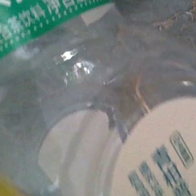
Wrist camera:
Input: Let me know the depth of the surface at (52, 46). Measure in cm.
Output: ~7.8cm
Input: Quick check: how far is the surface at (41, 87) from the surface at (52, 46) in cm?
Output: ~1.1cm
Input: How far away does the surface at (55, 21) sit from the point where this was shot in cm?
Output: ~7.7cm
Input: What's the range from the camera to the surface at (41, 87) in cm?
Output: ~7.8cm
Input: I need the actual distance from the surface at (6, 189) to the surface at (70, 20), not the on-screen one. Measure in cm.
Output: ~5.5cm
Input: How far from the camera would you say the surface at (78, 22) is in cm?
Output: ~8.1cm
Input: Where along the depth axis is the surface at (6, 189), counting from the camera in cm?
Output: ~9.3cm
